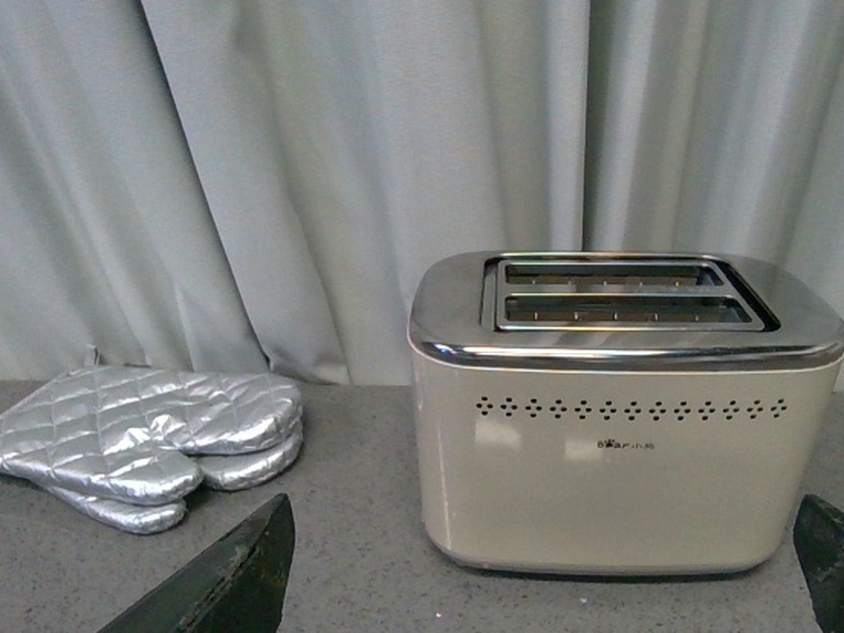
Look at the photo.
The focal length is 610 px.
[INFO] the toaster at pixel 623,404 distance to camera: 32.9cm.
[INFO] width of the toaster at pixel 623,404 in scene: 23.4cm.
